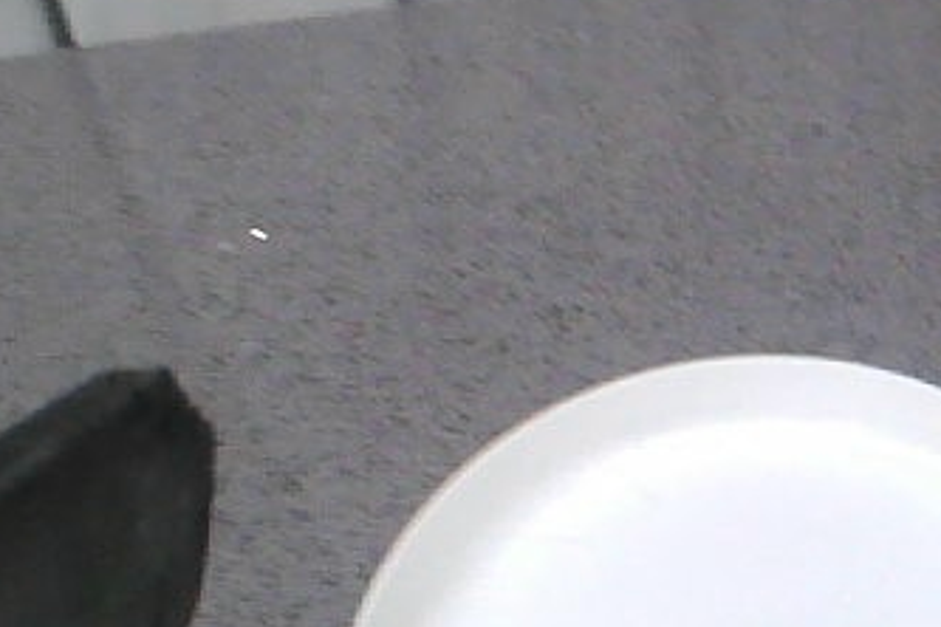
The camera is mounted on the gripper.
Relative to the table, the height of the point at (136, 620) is 21.6 cm.
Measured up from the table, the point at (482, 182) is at 0.0 cm.
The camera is 29.2 cm above the table.
